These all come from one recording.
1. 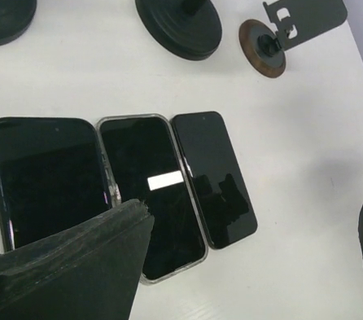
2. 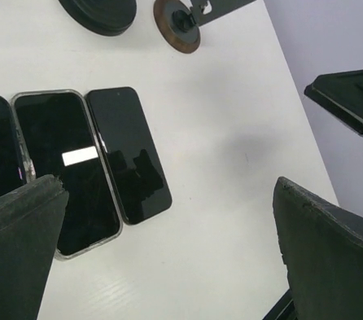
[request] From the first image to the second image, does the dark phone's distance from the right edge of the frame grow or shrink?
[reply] Grow.
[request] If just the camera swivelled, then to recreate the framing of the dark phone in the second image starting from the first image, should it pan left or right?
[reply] Right.
